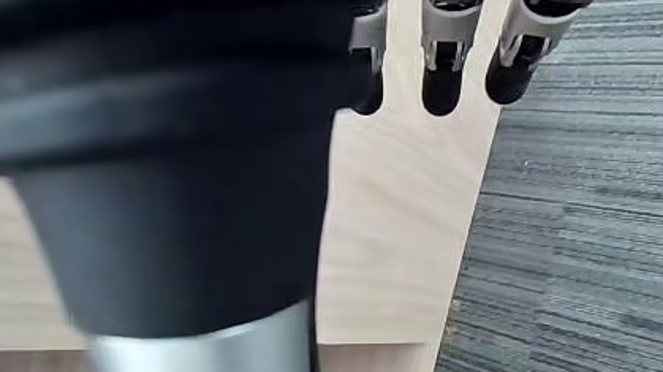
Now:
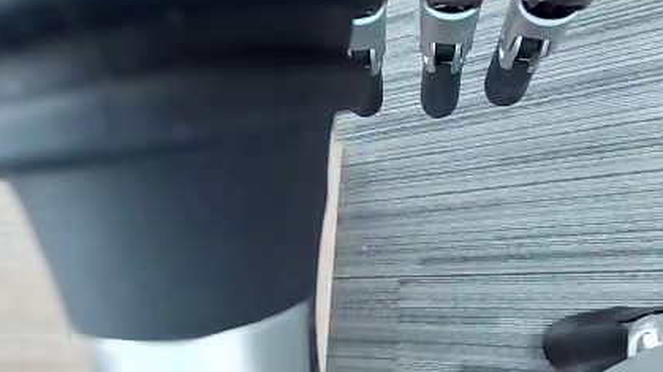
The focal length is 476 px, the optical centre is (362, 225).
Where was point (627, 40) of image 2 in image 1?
out of view
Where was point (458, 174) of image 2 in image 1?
out of view
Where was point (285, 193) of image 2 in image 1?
on the gripper
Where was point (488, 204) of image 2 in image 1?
out of view
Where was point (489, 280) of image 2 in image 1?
out of view
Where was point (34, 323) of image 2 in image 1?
hidden
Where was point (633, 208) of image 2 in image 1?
out of view
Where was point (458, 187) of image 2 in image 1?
out of view
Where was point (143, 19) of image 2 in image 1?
on the gripper
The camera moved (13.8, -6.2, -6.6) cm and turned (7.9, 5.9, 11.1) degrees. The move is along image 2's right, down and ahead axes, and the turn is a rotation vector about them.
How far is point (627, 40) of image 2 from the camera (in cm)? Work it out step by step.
Same point in image 1: out of view, so can't triangulate
Depth ≈ 60.8 cm
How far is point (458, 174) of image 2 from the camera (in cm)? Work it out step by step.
Same point in image 1: out of view, so can't triangulate
Depth ≈ 68.7 cm
